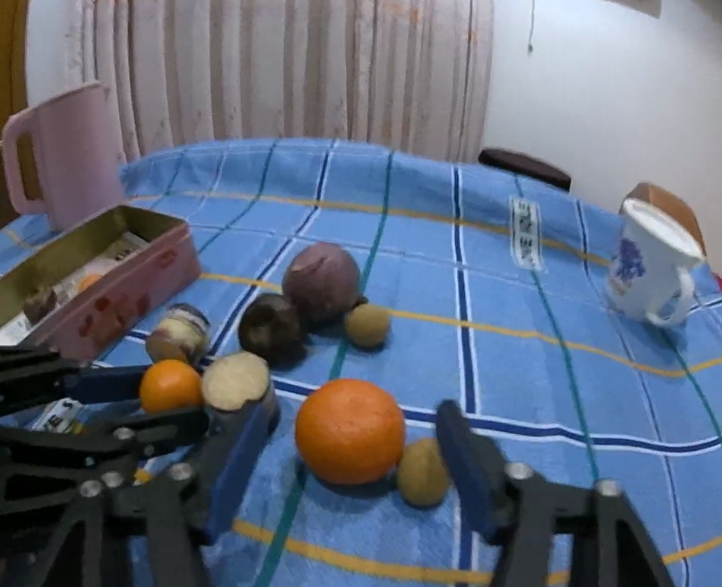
Query: What is the distance between the camera and the point at (x=395, y=62)?
Result: approximately 139.8 cm
Query: In this picture, how far from the camera is the point at (x=289, y=345)?
Result: approximately 17.5 cm
Query: The point at (x=265, y=319) or the point at (x=311, y=226), farther from camera?
Result: the point at (x=311, y=226)
Query: Depth order question: does the point at (x=311, y=98) come after the point at (x=193, y=448) going away from the camera?
Result: yes
